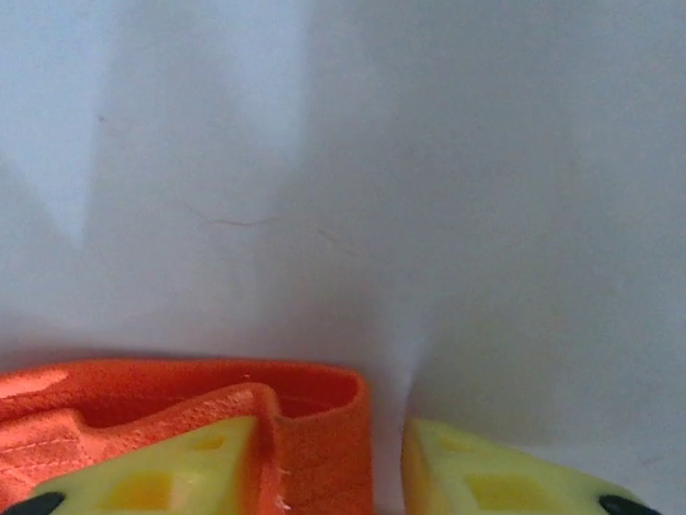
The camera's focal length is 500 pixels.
> The spot at <57, 229> is how far from the camera? Roughly is fine. Answer in a sentence.
That's 94 millimeters.
> Distance of the spot at <610, 299> from the lens? Roughly is fine. Tell me briefly.
Roughly 78 millimeters from the viewpoint.
> how far away is the spot at <471, 108> from the camera in this shot
Roughly is fine. Answer in a sentence.
The camera is 69 millimeters from the spot at <471, 108>.
> In this picture, how far from the camera is the spot at <592, 396>? Roughly is fine. Tell me briefly.
Approximately 86 millimeters.
